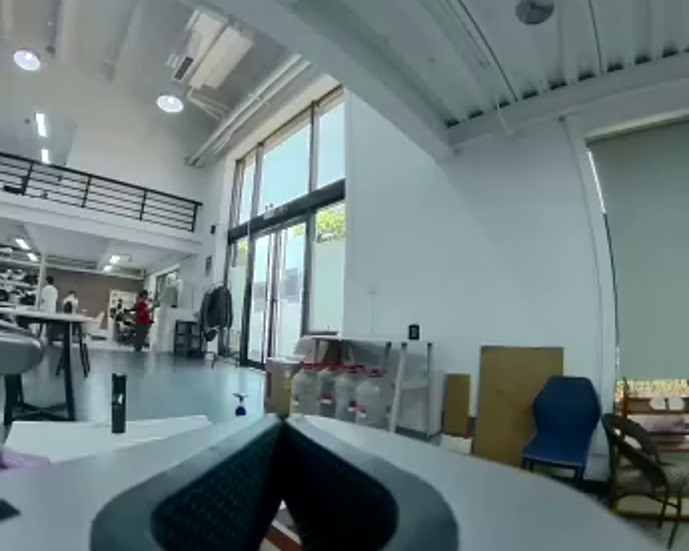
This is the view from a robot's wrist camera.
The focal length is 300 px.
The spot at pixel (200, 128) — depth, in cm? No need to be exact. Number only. 621
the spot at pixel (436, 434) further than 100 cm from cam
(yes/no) Yes.
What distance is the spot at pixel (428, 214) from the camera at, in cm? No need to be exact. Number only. 273
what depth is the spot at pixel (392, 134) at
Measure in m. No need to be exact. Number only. 3.08
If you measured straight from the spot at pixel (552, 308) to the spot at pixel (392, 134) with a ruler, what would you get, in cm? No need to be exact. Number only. 224
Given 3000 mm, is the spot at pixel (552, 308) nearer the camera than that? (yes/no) Yes.
